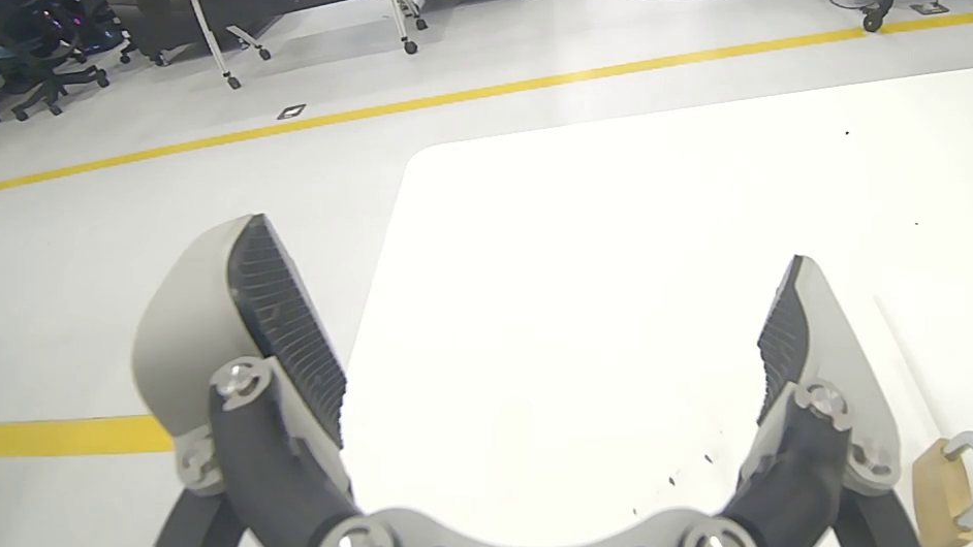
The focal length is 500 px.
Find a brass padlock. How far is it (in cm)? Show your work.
Position in the image: (946, 507)
Opposite edges: (949, 440), (965, 544)
Size in pixels = √((965 − 949)² + (544 − 440)²) = 105 px
Actual size ≈ 4.3 cm
Depth = focal length × actual size ÷ size in pixels = 500 × 4.3 ÷ 105 = 20.5 cm
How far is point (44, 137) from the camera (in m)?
2.677
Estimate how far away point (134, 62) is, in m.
3.322
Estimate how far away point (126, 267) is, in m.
1.626
